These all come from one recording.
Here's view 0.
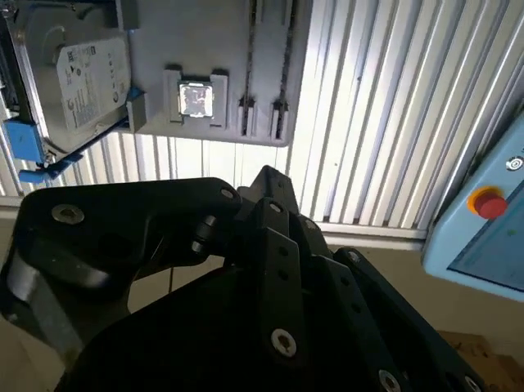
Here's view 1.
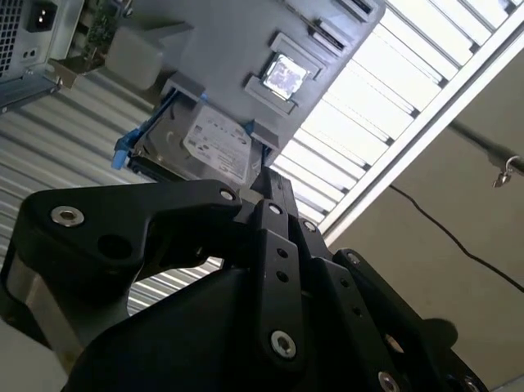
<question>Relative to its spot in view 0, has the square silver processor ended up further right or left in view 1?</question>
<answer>right</answer>
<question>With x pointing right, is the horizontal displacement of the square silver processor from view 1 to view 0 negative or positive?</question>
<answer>negative</answer>
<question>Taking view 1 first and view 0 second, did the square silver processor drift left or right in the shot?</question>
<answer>left</answer>
